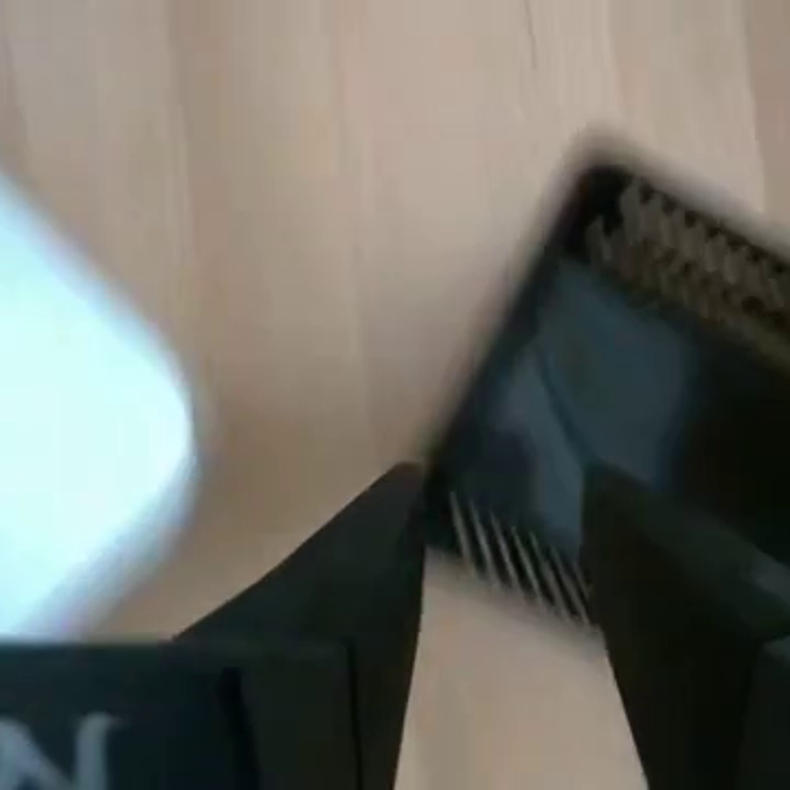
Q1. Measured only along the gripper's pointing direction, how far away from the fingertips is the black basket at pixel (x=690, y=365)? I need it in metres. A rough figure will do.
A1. 0.13 metres

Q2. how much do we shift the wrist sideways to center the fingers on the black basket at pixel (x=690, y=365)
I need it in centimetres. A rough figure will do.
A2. right: 7 centimetres

